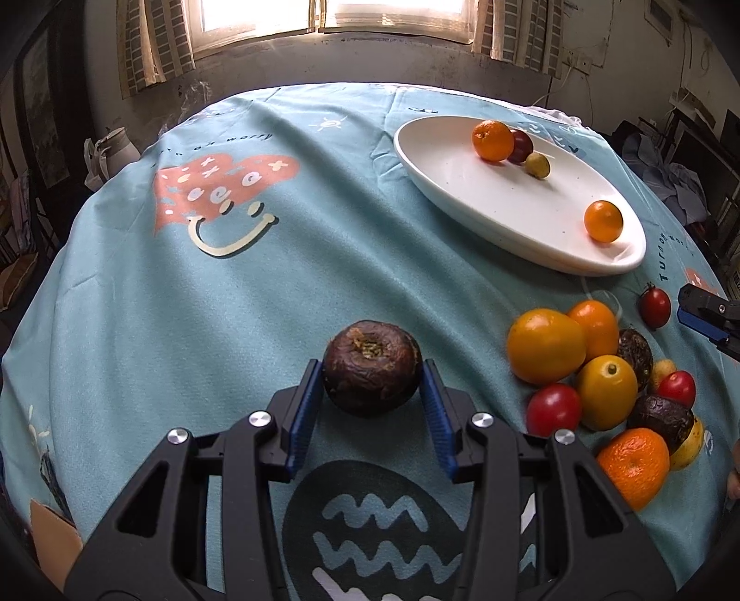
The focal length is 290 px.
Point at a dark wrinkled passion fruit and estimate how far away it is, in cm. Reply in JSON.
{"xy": [371, 368], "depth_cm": 10.5}
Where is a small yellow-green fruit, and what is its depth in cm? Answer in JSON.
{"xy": [538, 164], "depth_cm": 23.9}
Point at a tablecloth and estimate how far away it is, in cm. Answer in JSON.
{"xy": [231, 301], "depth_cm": 14.7}
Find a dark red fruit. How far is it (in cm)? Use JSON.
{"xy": [521, 146], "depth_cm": 25.0}
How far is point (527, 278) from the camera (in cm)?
16.5
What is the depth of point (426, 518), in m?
0.087
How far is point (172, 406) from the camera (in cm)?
10.8
